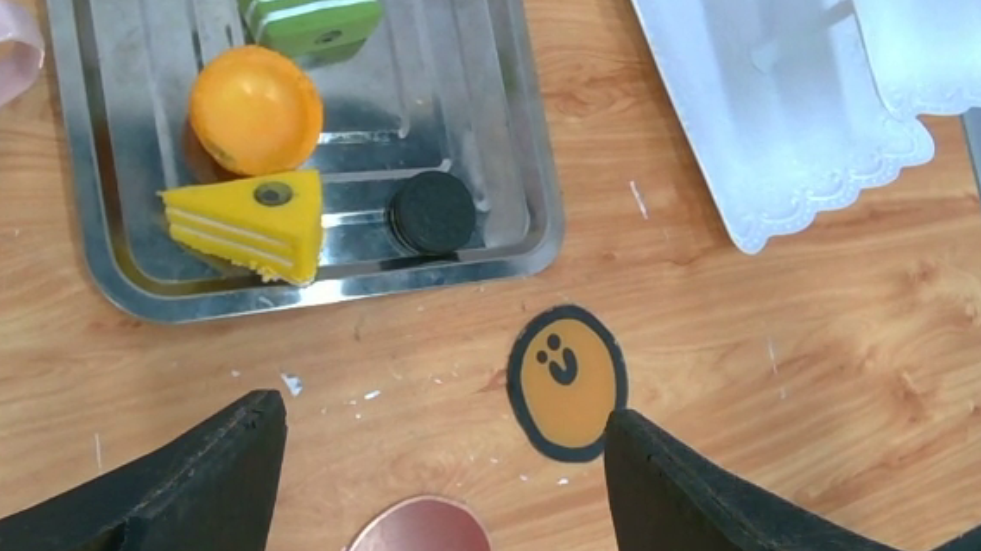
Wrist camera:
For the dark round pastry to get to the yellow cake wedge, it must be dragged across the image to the left.
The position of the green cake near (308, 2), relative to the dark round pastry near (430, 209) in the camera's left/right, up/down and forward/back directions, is 2.4 in to the left, 3.9 in up and 1.3 in back.
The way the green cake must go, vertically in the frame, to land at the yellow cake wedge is down.
